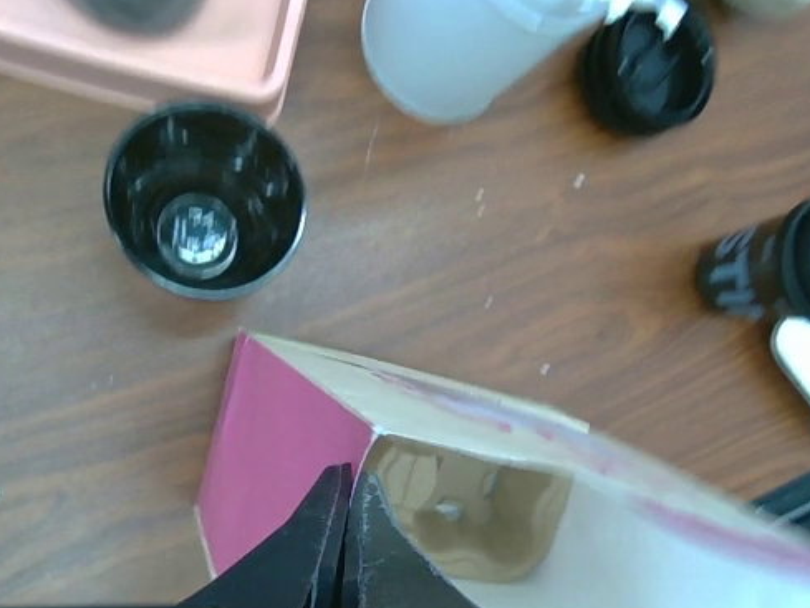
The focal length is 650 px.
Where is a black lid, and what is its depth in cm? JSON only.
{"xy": [648, 82], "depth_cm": 45.0}
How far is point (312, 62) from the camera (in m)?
0.405
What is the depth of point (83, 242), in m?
0.363
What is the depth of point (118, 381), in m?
0.370
